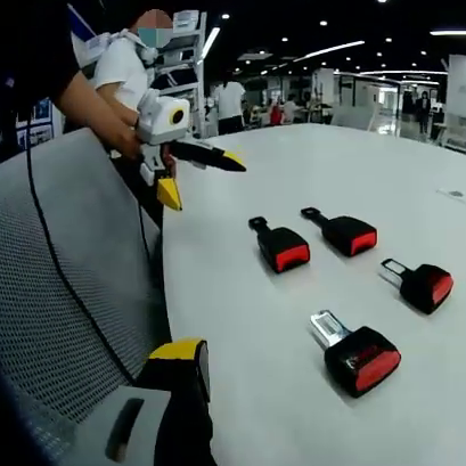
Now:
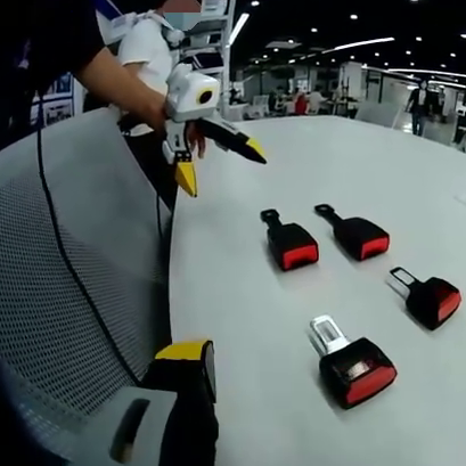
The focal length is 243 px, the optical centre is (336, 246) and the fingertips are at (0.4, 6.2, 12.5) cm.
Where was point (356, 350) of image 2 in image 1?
[358, 338]
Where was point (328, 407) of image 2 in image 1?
[337, 396]
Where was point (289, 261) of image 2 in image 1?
[282, 263]
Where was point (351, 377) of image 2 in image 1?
[358, 365]
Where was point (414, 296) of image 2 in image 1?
[406, 284]
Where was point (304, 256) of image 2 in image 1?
[296, 257]
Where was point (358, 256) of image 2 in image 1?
[348, 253]
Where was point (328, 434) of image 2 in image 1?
[338, 424]
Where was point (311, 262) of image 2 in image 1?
[303, 262]
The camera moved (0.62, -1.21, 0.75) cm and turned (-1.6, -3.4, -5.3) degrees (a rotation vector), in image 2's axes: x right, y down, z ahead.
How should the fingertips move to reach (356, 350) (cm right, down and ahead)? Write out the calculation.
In image 1: (358, 338)
Lens distortion: too large to triangulate
Depth by eye ≈ 18.3 cm
Right of the camera ≈ 1.6 cm
Down from the camera ≈ 8.4 cm
Offset = (right, down, depth) - fingertips = (1.6, 8.4, 18.3) - (0.4, 6.2, 12.5) = (1.2, 2.2, 5.8) cm
If I closed now, would that point be between the fingertips? no
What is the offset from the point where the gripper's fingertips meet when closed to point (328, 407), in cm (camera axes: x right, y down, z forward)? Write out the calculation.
In image 1: (337, 396)
Lens distortion: too large to triangulate
Depth by eye ≈ 16.6 cm
Right of the camera ≈ -0.6 cm
Down from the camera ≈ 13.0 cm
Offset = (right, down, depth) - fingertips = (-0.6, 13.0, 16.6) - (0.4, 6.2, 12.5) = (-1.0, 6.8, 4.1) cm
If I closed now, would that point be between the fingertips? no
